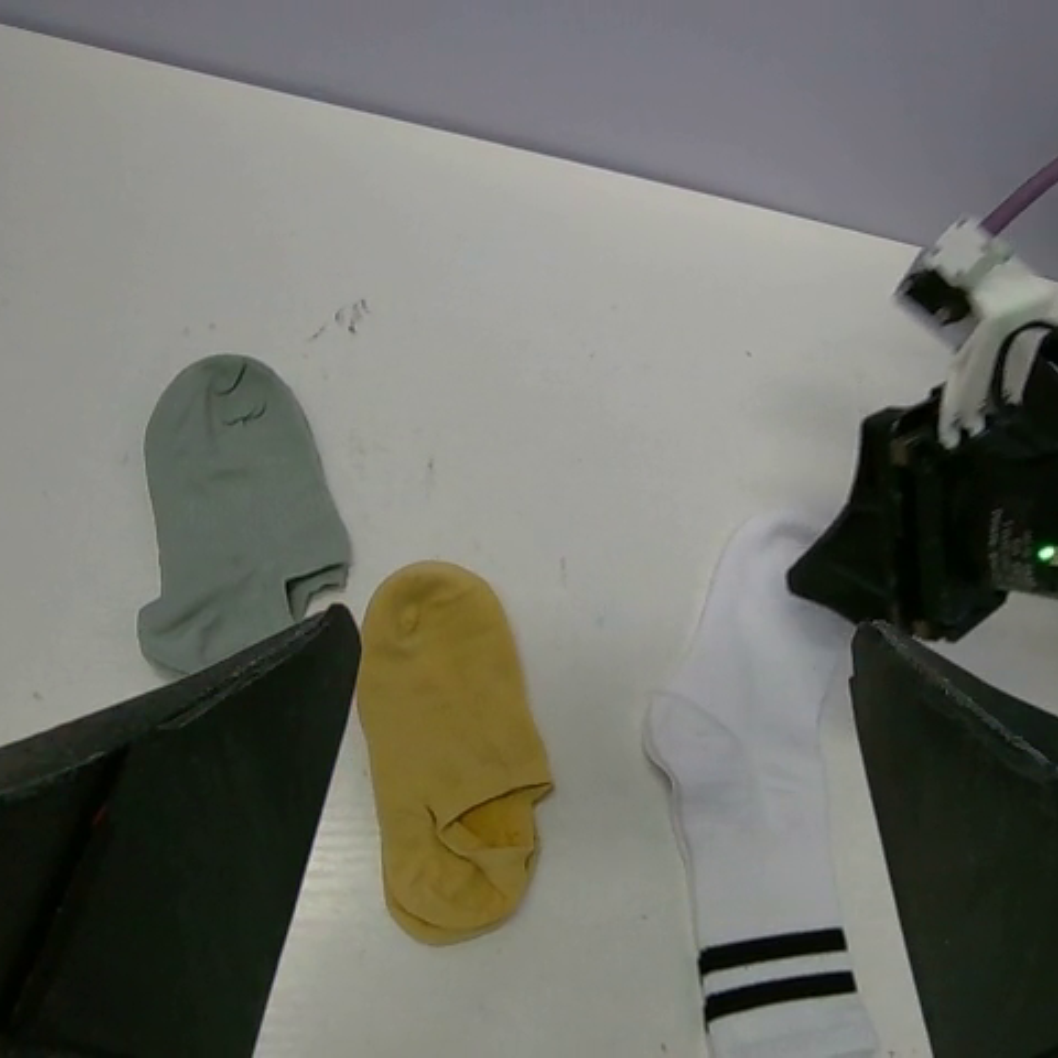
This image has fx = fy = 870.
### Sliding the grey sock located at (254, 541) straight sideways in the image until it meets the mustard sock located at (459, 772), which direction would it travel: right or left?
right

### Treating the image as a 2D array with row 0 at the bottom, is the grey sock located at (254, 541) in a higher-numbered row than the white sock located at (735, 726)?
yes

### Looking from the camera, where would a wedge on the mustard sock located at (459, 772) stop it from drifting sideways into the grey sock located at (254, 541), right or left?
left

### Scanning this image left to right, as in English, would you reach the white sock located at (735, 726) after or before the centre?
after

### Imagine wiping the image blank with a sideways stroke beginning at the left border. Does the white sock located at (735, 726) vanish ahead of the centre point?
no

